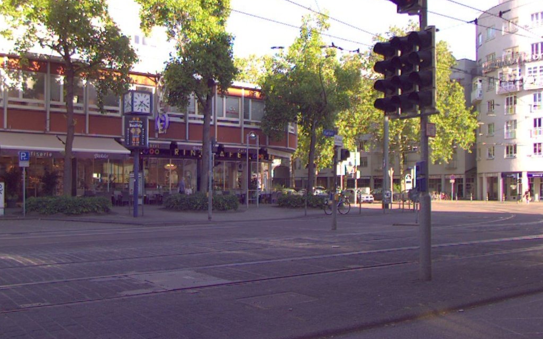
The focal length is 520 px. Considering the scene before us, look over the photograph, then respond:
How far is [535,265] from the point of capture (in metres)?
9.36

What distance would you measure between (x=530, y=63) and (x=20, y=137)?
60.5m

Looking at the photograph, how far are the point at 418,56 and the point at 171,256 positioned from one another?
16.6ft

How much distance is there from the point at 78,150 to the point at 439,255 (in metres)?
20.7

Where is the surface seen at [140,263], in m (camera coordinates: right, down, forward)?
(-2.19, 1.51, 8.47)

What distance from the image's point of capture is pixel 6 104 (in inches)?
1006

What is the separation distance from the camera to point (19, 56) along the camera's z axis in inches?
885

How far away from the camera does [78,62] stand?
25.0m

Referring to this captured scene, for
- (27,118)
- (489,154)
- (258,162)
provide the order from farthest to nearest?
(489,154) → (258,162) → (27,118)

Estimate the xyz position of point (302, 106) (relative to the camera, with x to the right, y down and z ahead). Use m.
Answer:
(1.89, -3.96, 34.47)

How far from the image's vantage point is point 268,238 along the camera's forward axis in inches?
506

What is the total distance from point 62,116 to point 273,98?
12.9m

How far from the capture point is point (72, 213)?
2145cm

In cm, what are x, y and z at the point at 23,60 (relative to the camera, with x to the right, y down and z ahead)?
(-1141, -486, 2270)

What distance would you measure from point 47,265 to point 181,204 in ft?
63.3

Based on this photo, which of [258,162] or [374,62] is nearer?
[374,62]

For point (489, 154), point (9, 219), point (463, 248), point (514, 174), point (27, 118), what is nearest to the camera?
point (463, 248)

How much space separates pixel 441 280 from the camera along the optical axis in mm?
7648

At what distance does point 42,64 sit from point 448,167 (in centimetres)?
6518

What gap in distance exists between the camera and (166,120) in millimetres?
32117

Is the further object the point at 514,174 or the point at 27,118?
the point at 514,174

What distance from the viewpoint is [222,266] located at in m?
8.41

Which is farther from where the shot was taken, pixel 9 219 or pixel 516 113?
pixel 516 113
